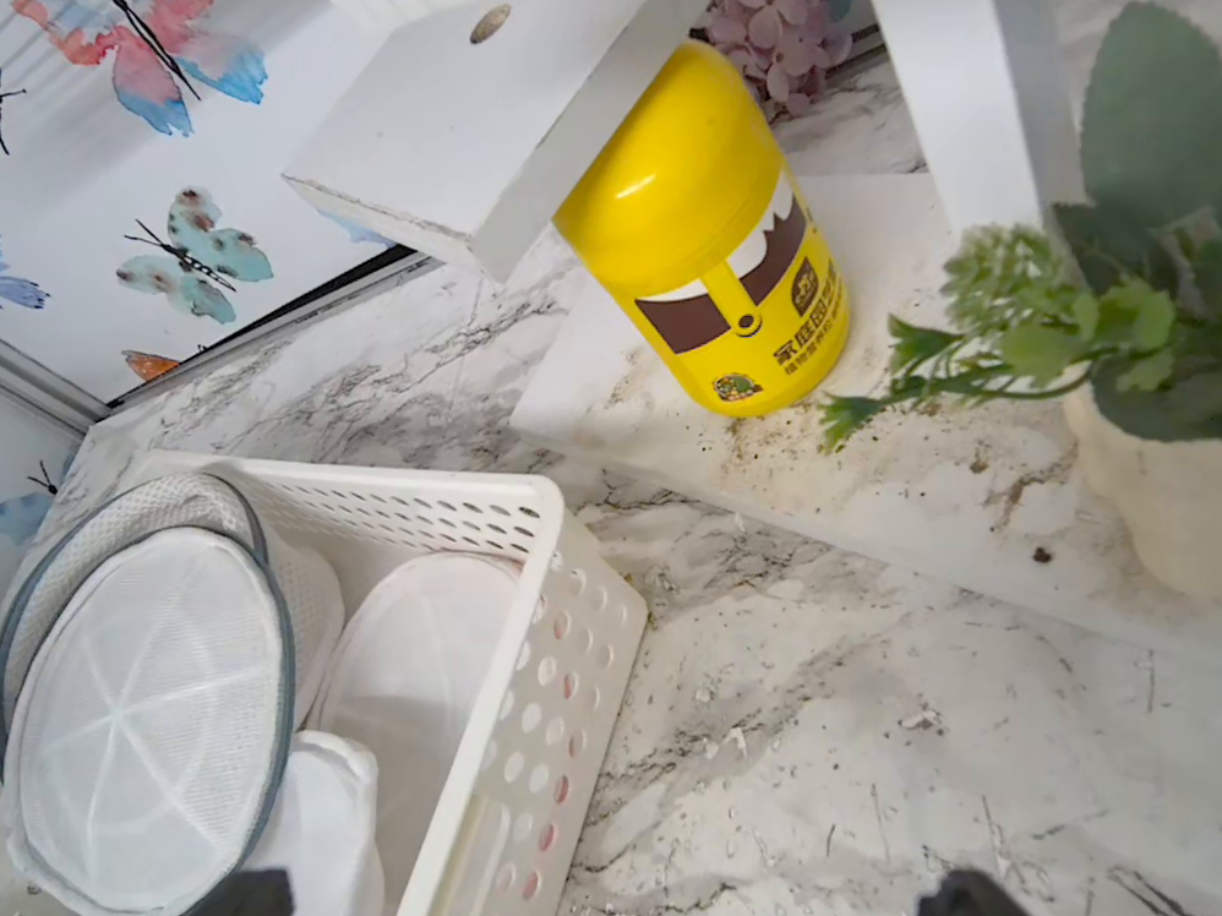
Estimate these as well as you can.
(1) What's the depth of the yellow bottle seen at <686, 221> in this frame in inches? No need to be exact. Don't use digits.
Solution: Ten inches.
(2) Would a 3.8 inches slot accommodate the yellow bottle seen at <686, 221> widthwise?
Solution: Yes.
